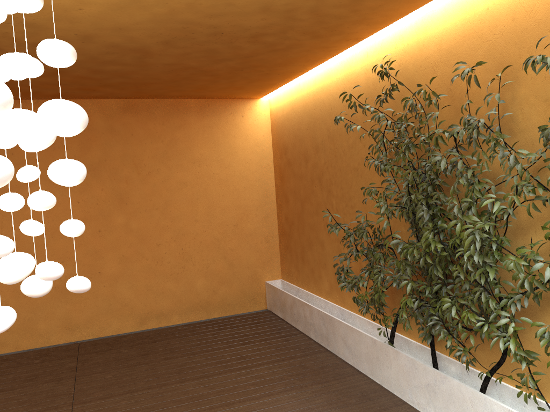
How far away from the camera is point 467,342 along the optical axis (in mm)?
3438

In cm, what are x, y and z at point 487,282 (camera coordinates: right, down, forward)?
(121, 44, 272)

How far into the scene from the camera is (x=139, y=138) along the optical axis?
20.2ft

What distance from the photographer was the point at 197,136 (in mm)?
6418

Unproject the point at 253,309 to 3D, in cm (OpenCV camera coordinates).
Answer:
(-31, 148, 676)

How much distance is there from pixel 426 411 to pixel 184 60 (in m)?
3.59

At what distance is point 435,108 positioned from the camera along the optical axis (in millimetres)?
3546

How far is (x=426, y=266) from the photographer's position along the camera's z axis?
3.50 m

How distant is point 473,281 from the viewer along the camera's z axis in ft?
10.1

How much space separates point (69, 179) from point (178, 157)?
4.86 metres

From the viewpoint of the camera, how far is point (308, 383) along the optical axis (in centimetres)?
423

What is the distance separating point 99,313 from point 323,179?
3301mm

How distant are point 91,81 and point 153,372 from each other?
10.0 ft

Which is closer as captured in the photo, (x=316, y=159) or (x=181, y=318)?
(x=316, y=159)

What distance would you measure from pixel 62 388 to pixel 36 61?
4.02m

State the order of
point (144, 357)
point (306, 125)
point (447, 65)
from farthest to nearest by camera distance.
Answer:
point (306, 125), point (144, 357), point (447, 65)

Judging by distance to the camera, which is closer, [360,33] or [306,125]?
[360,33]

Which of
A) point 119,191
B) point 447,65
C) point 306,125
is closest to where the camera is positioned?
point 447,65

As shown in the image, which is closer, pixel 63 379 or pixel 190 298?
pixel 63 379

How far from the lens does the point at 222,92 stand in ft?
19.8

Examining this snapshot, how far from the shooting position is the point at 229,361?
193 inches

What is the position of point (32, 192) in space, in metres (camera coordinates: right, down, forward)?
(-2.92, -0.16, 5.74)

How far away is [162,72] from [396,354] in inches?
136
